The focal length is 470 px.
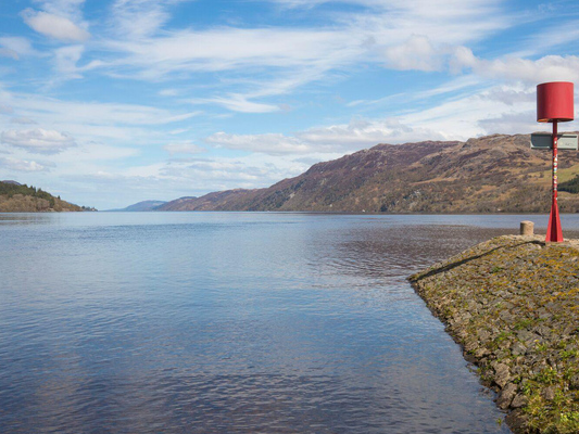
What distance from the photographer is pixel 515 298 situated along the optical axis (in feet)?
84.4

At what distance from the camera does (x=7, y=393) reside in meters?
17.1

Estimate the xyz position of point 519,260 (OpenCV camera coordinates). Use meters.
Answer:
(16.53, 3.19, 32.81)

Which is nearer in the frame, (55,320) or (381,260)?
(55,320)

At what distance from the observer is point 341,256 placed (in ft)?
205

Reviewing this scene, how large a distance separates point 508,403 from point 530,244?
79.7 ft

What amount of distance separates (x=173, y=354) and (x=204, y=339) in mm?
2725

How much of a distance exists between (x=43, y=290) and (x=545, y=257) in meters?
37.1

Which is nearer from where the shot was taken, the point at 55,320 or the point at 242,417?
the point at 242,417

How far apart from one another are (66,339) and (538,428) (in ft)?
69.1

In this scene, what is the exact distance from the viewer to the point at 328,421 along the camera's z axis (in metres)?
14.4

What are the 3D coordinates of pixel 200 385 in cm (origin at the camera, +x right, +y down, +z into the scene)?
(-320, 618, 1760)

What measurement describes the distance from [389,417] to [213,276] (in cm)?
3344

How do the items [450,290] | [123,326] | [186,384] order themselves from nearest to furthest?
[186,384], [123,326], [450,290]

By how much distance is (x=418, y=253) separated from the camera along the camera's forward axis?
214ft

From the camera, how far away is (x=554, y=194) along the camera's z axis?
33.2 meters

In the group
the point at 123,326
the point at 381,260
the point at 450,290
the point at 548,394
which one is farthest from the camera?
the point at 381,260

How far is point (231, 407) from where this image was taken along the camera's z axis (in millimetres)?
15599

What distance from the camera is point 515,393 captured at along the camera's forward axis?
1579 cm

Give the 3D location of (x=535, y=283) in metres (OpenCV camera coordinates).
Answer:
(14.30, 3.91, 26.58)

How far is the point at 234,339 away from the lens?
78.5 feet

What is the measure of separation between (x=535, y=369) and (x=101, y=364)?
55.9 ft

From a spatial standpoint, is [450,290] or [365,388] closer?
[365,388]
